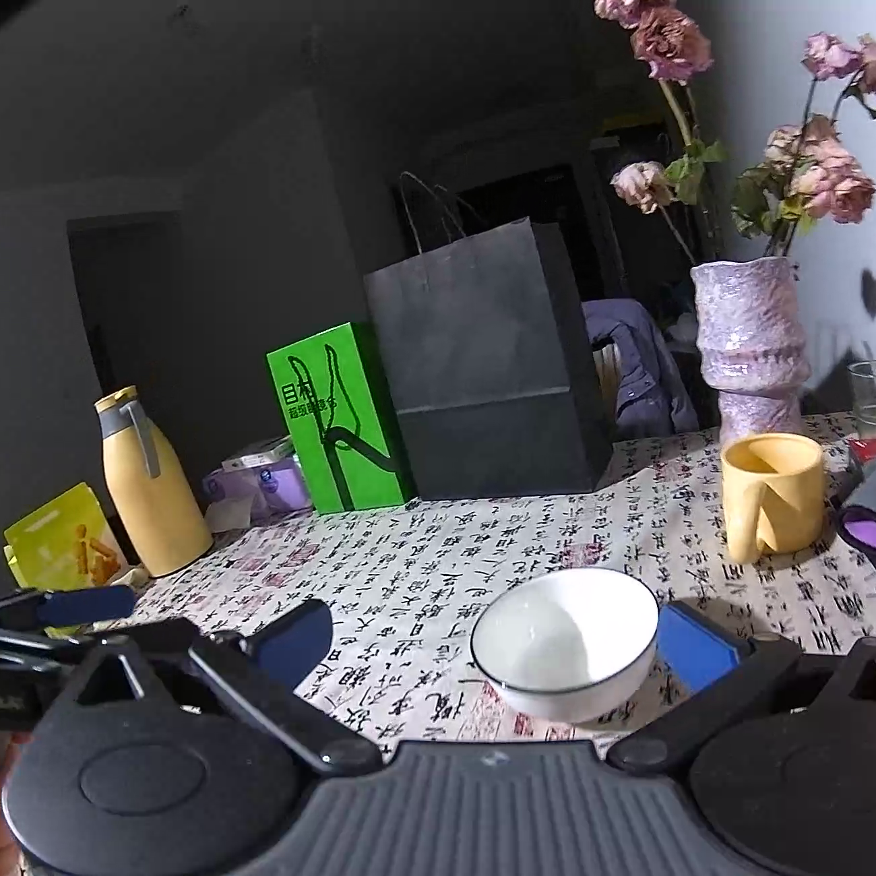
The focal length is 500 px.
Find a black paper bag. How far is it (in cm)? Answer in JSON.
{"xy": [489, 364], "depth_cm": 58.5}
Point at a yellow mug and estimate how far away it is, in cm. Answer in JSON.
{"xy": [772, 496], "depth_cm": 35.9}
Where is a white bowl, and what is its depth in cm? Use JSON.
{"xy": [567, 641], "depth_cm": 34.4}
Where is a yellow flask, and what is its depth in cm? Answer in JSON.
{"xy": [149, 486], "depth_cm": 66.3}
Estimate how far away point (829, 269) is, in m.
0.891
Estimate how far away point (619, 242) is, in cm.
278.1
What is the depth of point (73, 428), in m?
2.107
